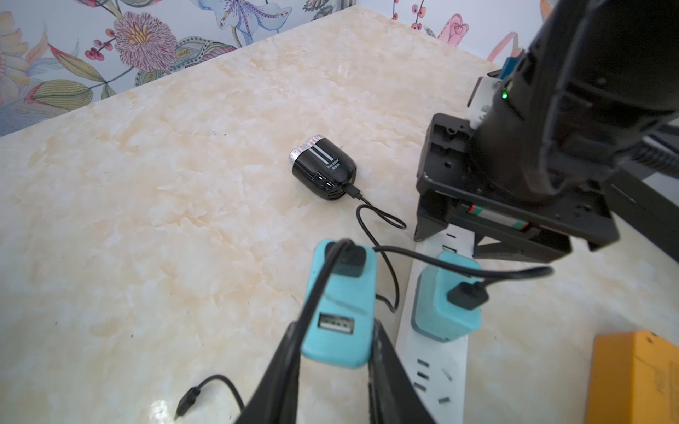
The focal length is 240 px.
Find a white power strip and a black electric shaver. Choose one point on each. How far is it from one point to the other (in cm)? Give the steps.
White power strip: at (434, 367), depth ≈ 15.6 cm
Black electric shaver: at (324, 168), depth ≈ 24.1 cm
Difference across the image ≈ 15.4 cm
Depth difference = 24.1 - 15.6 = 8.5 cm
Distance = √(difference across the image² + depth difference²) = √(15.4² + 8.5²) = 17.6 cm
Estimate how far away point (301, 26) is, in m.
0.50
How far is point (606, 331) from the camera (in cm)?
19.1
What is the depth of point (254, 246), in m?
0.23
